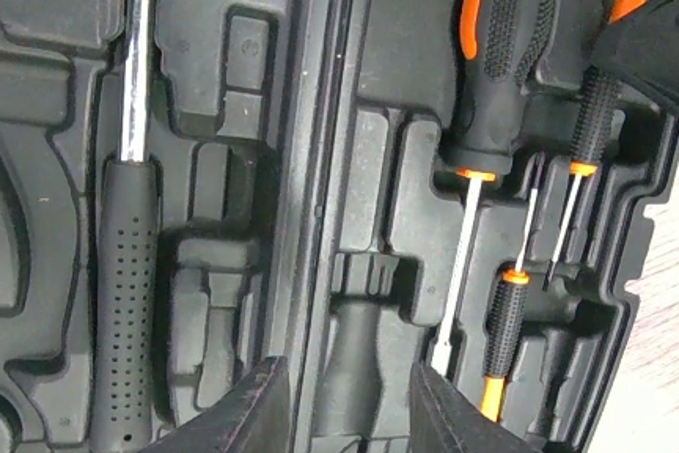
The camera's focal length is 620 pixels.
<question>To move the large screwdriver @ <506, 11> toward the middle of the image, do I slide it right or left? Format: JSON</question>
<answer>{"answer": "left"}</answer>
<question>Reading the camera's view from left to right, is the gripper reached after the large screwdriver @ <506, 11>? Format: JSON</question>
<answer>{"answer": "no"}</answer>
